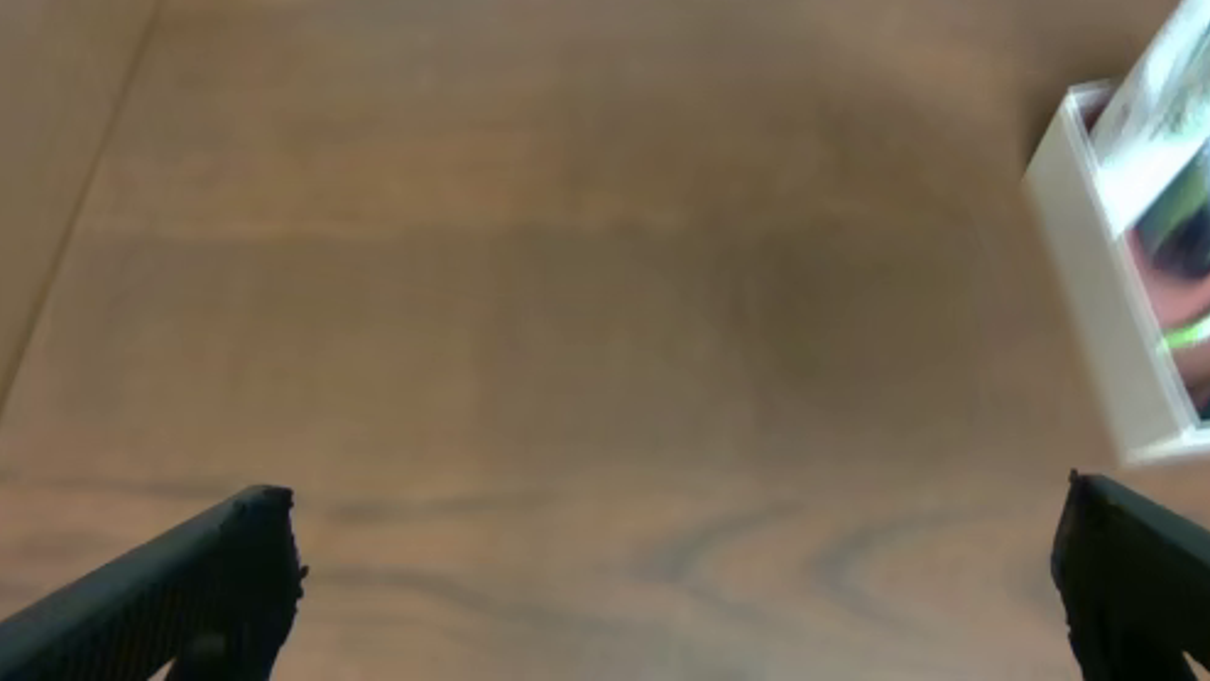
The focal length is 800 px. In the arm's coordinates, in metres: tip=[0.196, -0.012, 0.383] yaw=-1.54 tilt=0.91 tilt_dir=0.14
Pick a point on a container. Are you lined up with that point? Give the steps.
Container: at (1108, 329)
Where the gripper would land if it went straight down: (748, 596)
Gap right in the picture ≈ 0.201 m
Gap up in the picture ≈ 0.133 m
Picture right, in the arm's axes = (cos(yaw), sin(yaw)) = (cos(-1.54), sin(-1.54)) = (0.031, -1.000)
Picture up, in the arm's axes = (-sin(yaw), cos(yaw)) = (1.000, 0.031)
Move = gap right × picture right + gap up × picture up = 0.201 × (0.031, -1.000) + 0.133 × (1.000, 0.031) = (0.139, -0.197) m
Target = tip + move = (0.196, -0.012) + (0.139, -0.197) = (0.335, -0.209) m
Length of the move = √(0.139² + (-0.197)²) = 0.241 m
Lined up (within 0.02 m)? 0.241 ≥ 0.02, so no
